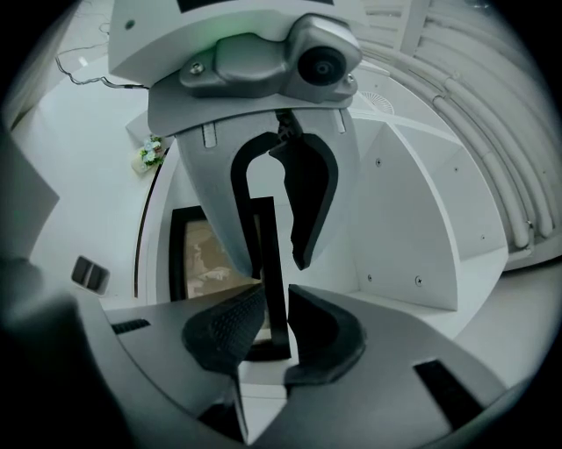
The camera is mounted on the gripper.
Query: How far off is the spot at <378, 234> from whoever took this picture? (in cm)
Result: 20.6
Query: Distance from the spot at <337, 285> to the spot at <378, 234>? (in cm)
Result: 15.9
Query: I want to know how far the spot at <255, 142> is from the camera. (in cm)
Result: 7.1
Query: Is the spot at <162, 167> out past 5.8 cm from the camera? Answer yes or no.
Result: yes
Query: Checking: how far is the spot at <335, 241> from my camera right now? (in cm)
Result: 32.2
Query: From the camera, how far is the spot at <336, 133>? (in cm)
Result: 7.7
